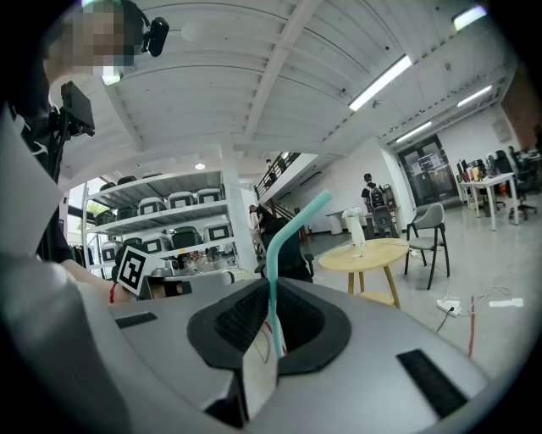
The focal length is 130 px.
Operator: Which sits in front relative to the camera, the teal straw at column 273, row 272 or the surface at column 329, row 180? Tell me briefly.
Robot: The nearer one is the teal straw at column 273, row 272.
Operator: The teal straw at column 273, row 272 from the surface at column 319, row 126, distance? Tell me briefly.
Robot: Around 337 centimeters.
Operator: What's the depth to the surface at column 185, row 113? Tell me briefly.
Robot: Roughly 141 centimeters.
